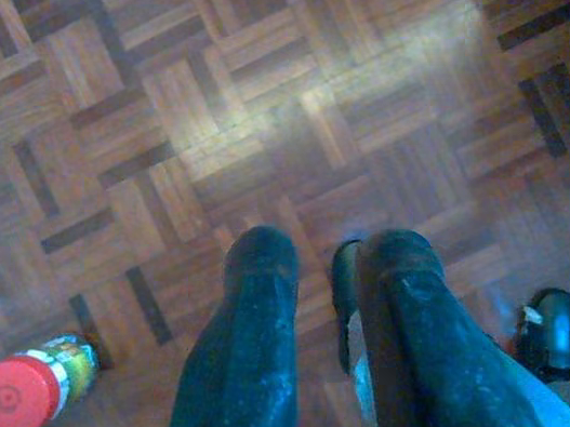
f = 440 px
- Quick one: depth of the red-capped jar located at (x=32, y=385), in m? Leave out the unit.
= 0.557
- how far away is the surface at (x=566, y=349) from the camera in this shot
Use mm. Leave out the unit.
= 588
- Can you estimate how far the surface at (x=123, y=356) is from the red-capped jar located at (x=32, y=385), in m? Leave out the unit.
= 0.144
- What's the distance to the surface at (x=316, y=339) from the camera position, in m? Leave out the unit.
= 0.656
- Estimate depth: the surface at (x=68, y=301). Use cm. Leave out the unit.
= 69.1
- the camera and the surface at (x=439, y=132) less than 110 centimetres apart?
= Yep
